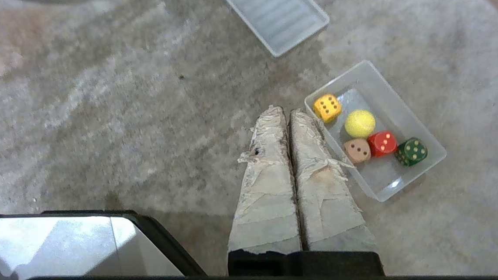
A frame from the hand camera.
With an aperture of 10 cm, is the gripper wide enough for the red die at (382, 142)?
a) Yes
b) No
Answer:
a)
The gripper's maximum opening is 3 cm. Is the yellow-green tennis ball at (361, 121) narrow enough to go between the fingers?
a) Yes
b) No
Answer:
b)
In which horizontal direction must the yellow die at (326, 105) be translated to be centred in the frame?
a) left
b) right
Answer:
a)
